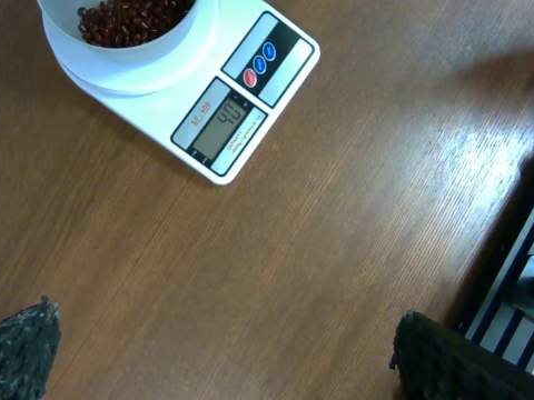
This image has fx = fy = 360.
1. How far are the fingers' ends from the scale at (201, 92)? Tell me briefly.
Looks like 244mm.
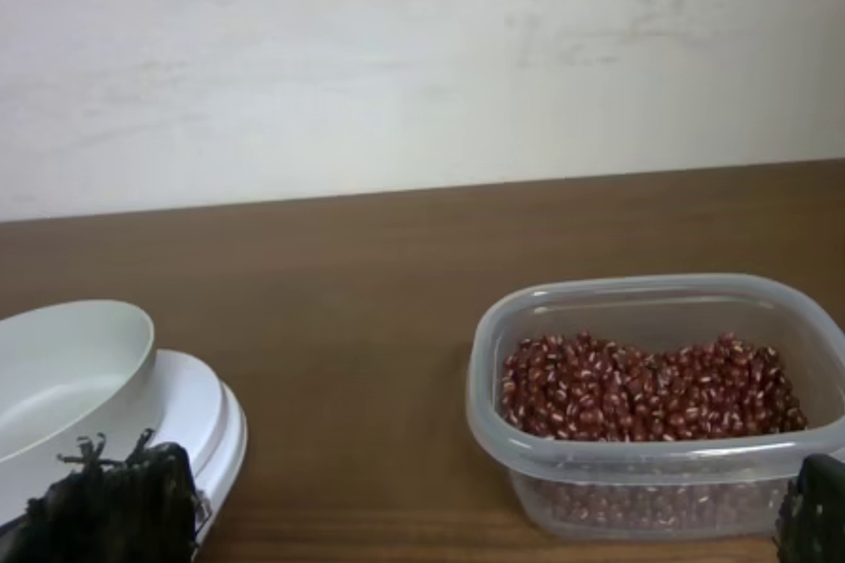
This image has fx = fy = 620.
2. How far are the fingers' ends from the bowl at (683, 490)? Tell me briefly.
Looks like 166mm.
